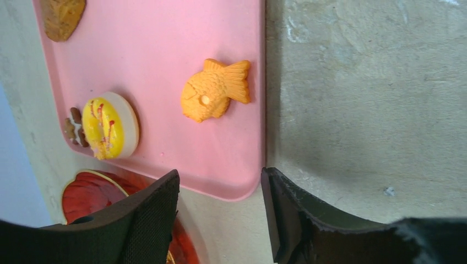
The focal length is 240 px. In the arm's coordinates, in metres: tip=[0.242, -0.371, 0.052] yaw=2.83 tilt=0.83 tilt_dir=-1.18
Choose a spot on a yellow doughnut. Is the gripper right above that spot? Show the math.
Yellow doughnut: pixel (110, 126)
Going straight down, the gripper lands at: (252, 159)
Error right in the picture: about -0.130 m
Error up in the picture: about 0.015 m
Picture right, in the arm's axes = (cos(yaw), sin(yaw)) = (cos(2.83), sin(2.83)) = (-0.952, 0.307)
Picture up, in the arm's axes = (-sin(yaw), cos(yaw)) = (-0.307, -0.952)
Move = error right * picture right + error up * picture up = -0.130 * (-0.952, 0.307) + 0.015 * (-0.307, -0.952) = (0.119, -0.054) m
Target = tip + move = (0.242, -0.371) + (0.119, -0.054) = (0.361, -0.425) m
Distance to move = sqrt(0.119^2 + (-0.054)^2) = 0.131 m
Lined up (within 0.02 m)? 0.131 >= 0.02, so no
